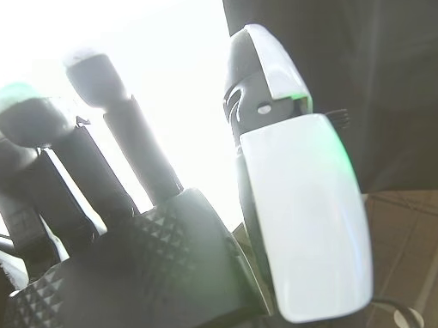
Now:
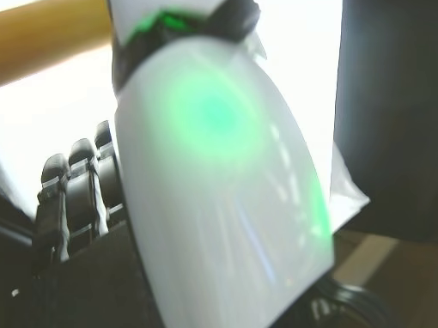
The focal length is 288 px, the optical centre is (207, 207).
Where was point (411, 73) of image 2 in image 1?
[315, 13]
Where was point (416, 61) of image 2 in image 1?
[316, 0]
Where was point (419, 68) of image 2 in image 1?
[321, 7]
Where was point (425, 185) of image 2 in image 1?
[354, 127]
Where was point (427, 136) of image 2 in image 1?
[345, 77]
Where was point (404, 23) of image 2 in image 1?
out of view
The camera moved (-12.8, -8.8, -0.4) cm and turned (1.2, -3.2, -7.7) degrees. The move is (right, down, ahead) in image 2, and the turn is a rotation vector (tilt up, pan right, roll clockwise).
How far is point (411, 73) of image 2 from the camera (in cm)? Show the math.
In image 1: (315, 13)
Lens distortion: too large to triangulate
Depth ≈ 64.0 cm
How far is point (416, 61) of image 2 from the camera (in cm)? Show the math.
In image 1: (316, 0)
Lens distortion: too large to triangulate
Depth ≈ 62.5 cm
